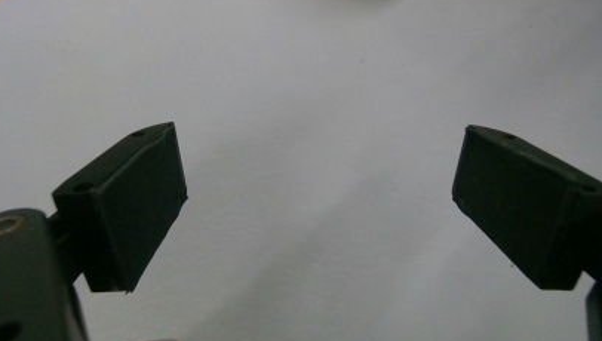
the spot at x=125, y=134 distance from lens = 7.8 inches
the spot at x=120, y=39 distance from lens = 9.6 inches
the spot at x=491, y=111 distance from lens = 7.5 inches
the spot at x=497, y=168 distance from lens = 3.2 inches
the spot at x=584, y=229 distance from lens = 2.5 inches
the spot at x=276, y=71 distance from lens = 8.5 inches
